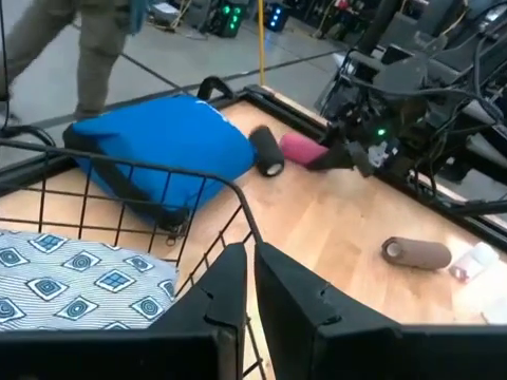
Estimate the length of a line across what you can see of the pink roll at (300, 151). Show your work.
Real span ≈ 5.0 cm
Edge pixels: (296, 161), (307, 137)
Span in pixels = √((307 − 296)² + (161 − 137)²) = 26 px
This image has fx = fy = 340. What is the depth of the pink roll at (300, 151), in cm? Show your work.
Depth = focal length × real span ÷ span in pixels = 340 × 5.0 ÷ 26 = 65.4 cm
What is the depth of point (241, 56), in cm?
462.3
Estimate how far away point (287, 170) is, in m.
0.610
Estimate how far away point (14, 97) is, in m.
2.087
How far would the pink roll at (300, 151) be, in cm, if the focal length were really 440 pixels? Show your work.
Depth = focal length × real span ÷ span in pixels = 440 × 5.0 ÷ 26 = 84.6 cm
